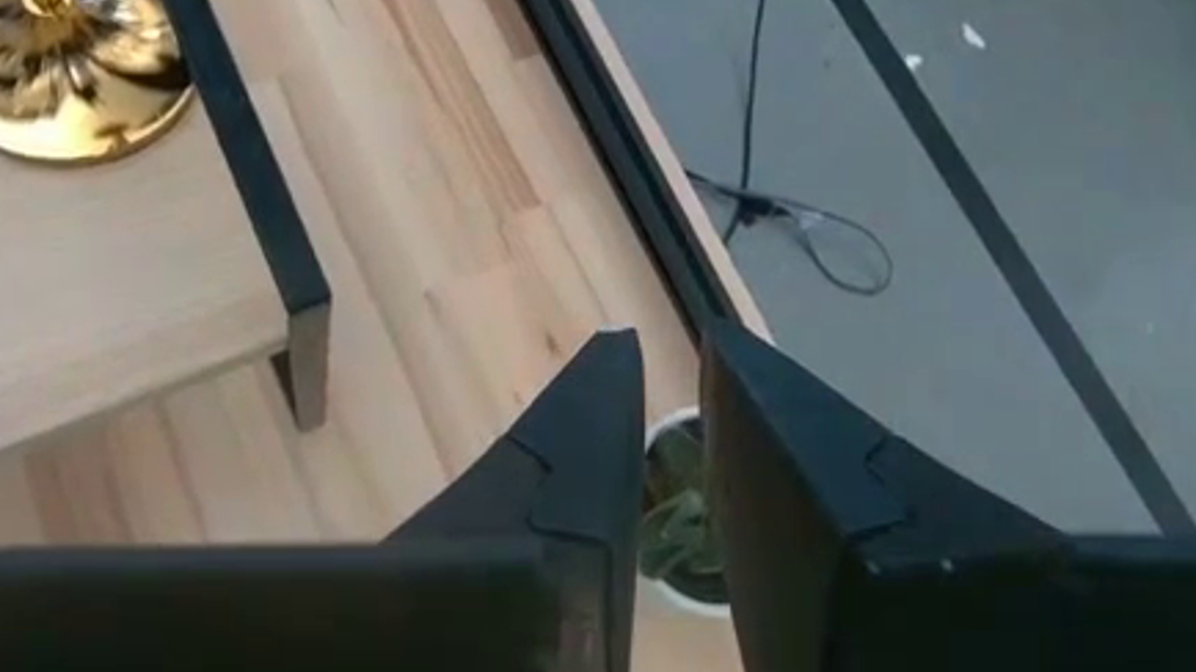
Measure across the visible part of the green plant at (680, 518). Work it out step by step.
Real span ~ 5.1 cm
Opposite edges: (680, 428), (680, 574)
Span in the image = 574 - 428 = 146 px
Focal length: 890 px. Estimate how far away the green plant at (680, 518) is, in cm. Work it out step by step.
Depth = focal length * real span / span in the image = 890 * 5.1 / 146 = 31.1 cm
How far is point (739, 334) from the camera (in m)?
0.10
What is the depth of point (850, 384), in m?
1.40
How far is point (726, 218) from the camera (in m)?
1.46
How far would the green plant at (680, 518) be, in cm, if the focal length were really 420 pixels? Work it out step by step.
Depth = focal length * real span / span in the image = 420 * 5.1 / 146 = 14.7 cm
